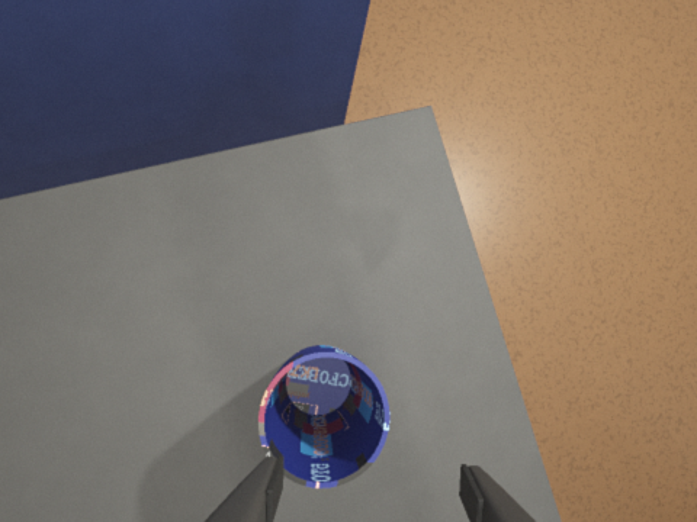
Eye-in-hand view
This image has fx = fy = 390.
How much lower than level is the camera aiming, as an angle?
81°.
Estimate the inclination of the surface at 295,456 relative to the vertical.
2°.
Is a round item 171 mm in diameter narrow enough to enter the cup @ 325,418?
No.
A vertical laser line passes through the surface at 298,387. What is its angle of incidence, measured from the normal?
0°.
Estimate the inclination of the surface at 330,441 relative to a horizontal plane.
86°.
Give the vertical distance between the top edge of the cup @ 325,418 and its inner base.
139 mm.
